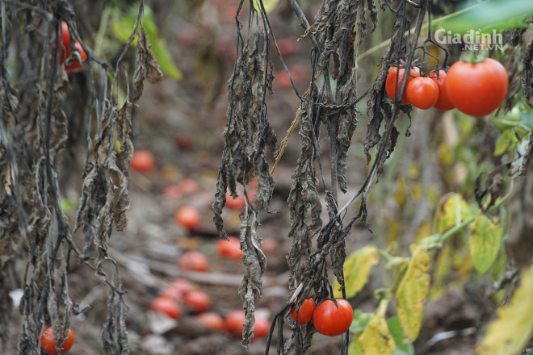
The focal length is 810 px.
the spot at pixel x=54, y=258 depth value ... 891 mm
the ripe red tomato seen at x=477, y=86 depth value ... 712 mm
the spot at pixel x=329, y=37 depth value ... 810 mm
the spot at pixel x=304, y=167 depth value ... 810 mm
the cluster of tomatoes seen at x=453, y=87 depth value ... 730 mm
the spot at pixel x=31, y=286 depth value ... 899 mm
